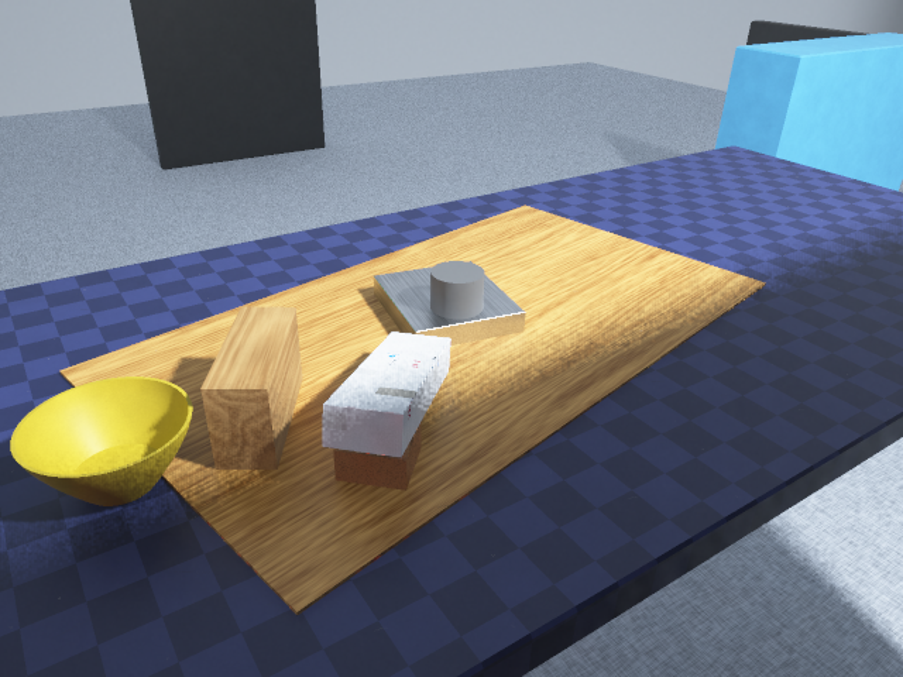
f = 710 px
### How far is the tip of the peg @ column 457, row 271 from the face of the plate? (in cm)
3

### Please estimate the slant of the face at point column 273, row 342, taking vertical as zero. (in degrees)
90

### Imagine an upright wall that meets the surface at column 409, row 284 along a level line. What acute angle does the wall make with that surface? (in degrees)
90

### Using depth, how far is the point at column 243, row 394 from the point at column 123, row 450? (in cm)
9

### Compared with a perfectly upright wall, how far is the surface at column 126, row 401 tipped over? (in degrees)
28

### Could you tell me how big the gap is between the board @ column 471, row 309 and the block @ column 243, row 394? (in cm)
8

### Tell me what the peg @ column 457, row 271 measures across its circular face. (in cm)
4

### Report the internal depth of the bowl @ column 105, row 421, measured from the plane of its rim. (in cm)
3

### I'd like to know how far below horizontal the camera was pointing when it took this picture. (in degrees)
30

